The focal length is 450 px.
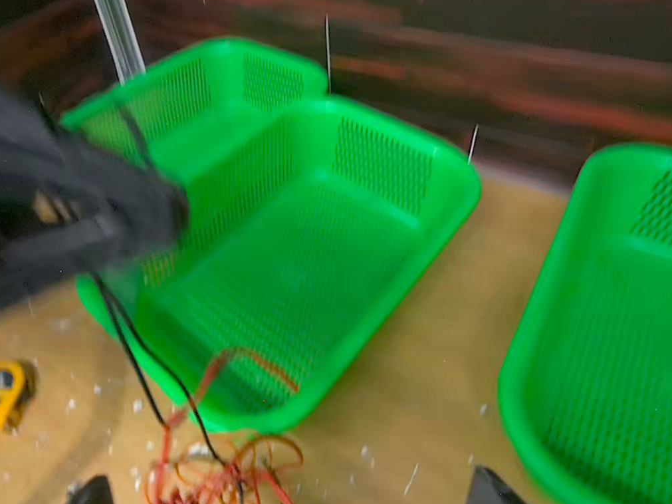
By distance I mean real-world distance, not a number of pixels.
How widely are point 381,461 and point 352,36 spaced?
510 mm

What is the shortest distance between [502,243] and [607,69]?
203 millimetres

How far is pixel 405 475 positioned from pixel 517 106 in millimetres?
435

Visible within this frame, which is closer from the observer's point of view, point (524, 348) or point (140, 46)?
point (524, 348)

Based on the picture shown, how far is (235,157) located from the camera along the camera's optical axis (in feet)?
1.675

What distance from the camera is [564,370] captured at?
0.436 meters

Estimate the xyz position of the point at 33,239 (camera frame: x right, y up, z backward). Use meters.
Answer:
(-0.085, 0.003, -0.115)

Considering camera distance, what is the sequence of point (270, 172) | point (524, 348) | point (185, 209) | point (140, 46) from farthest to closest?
point (140, 46) > point (270, 172) > point (524, 348) > point (185, 209)

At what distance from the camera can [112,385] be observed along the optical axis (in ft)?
1.396

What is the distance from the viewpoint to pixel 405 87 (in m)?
0.643

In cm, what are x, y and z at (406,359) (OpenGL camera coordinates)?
(6.6, -9.7, -44.9)

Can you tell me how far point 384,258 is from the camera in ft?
1.720

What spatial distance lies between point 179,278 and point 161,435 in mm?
166

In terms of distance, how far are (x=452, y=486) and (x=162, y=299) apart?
0.329m

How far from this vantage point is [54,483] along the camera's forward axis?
0.366 meters

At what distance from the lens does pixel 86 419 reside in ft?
1.323

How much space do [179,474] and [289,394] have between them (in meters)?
0.115

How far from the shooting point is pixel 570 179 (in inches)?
24.39

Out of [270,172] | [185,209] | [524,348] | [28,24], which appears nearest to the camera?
[185,209]

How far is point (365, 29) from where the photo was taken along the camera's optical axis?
616 millimetres

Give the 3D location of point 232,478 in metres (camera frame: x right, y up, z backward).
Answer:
(-0.087, -0.174, -0.363)

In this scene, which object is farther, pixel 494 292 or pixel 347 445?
pixel 494 292
